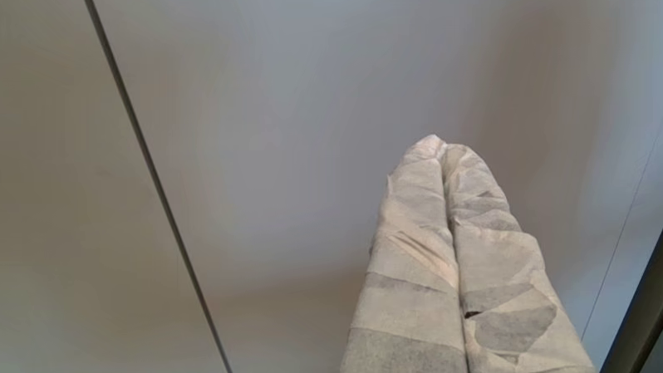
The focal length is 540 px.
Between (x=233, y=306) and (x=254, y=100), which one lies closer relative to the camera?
(x=254, y=100)

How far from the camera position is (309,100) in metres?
0.36

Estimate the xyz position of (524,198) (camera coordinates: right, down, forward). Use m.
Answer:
(0.182, 0.011, 0.490)

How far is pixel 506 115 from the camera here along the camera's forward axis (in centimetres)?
42.0

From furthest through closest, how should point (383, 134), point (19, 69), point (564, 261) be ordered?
point (564, 261) → point (383, 134) → point (19, 69)

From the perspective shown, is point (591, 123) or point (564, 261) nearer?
point (591, 123)

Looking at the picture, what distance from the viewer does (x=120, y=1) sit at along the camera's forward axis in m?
0.30

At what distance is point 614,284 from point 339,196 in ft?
1.47

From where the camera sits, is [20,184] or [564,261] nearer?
[20,184]

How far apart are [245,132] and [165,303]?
0.546ft

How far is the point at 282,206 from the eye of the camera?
0.41 m

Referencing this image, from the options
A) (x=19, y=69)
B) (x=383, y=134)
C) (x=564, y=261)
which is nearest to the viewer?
(x=19, y=69)

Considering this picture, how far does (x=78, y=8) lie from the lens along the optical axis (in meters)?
0.29

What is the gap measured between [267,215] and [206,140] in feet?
0.26

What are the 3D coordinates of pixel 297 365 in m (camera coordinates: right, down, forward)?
(-0.032, 0.178, 0.542)

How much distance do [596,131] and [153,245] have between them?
0.39 meters

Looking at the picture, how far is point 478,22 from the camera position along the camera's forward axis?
359 millimetres

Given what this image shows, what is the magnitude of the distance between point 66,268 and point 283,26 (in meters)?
0.23

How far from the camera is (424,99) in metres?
0.39

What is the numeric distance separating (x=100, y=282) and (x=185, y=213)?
8.4 cm

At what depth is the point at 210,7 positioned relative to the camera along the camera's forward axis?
0.31 m

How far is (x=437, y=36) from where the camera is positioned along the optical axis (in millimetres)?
359

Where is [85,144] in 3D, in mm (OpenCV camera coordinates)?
(-146, -25, 342)
